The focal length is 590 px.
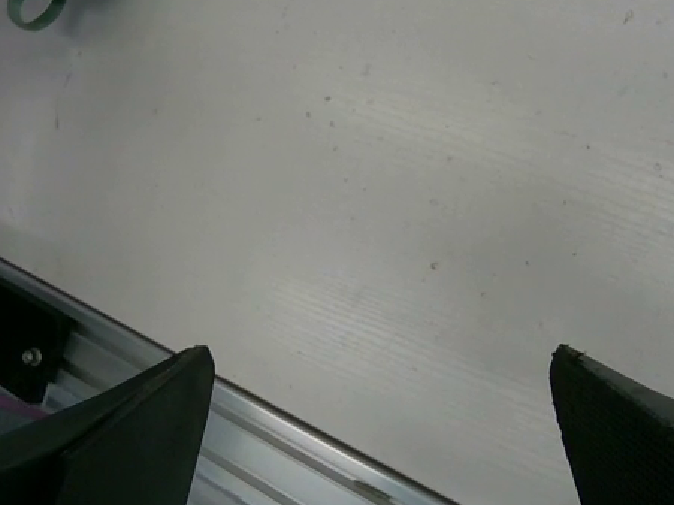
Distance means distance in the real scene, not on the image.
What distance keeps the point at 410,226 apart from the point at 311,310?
7.9 cm

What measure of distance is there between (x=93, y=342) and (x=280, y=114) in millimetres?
210

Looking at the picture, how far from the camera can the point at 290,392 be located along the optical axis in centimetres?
35.6

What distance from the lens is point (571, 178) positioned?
0.961 feet

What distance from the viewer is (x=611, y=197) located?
284 mm

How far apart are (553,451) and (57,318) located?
0.343m

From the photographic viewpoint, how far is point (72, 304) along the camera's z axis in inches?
17.34

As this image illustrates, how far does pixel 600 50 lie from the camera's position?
29.2 centimetres

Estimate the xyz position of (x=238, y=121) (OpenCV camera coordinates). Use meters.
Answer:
(-0.063, -0.084, 0.389)

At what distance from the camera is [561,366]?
138 mm

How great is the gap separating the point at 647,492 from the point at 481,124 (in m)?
0.253

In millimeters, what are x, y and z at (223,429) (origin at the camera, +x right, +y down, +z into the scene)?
(-71, 112, 372)

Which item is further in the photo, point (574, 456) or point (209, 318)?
point (209, 318)

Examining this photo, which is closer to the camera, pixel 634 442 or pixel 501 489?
pixel 634 442

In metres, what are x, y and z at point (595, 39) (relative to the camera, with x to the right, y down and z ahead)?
(0.132, -0.109, 0.293)

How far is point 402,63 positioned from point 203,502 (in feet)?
0.968

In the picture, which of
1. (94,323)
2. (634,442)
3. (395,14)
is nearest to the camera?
(634,442)

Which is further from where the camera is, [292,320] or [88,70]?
[88,70]

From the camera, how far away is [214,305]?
1.266ft

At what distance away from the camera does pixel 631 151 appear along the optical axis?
0.922ft

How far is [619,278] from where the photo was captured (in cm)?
27.9

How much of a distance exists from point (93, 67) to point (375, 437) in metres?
0.337

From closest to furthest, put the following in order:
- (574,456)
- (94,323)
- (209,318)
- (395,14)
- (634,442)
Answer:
1. (634,442)
2. (574,456)
3. (395,14)
4. (209,318)
5. (94,323)
